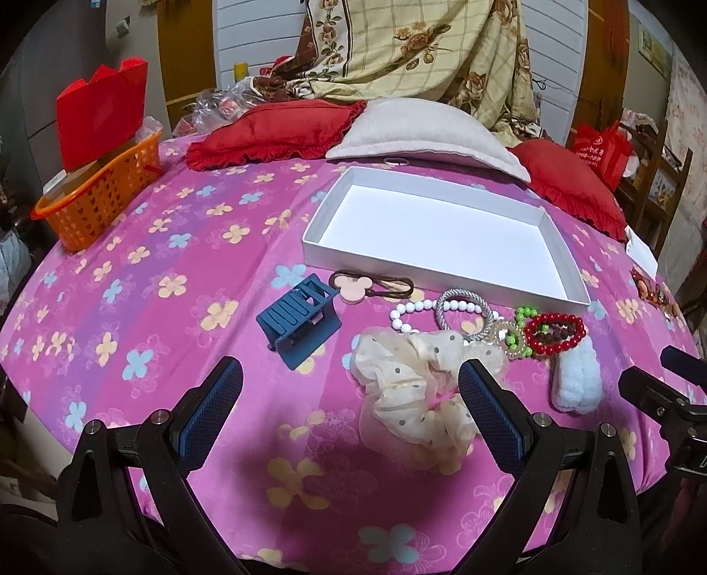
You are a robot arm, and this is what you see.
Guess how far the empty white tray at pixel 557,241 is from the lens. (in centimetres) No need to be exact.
It's roughly 31 centimetres from the lens.
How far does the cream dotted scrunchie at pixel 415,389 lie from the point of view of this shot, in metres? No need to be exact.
About 0.17 metres.
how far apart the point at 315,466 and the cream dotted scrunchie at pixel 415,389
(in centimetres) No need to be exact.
It comes to 9 centimetres.
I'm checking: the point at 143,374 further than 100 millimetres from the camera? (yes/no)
yes
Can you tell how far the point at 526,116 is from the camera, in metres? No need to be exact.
Looks like 0.80 metres.
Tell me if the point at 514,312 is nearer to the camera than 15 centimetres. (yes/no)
no
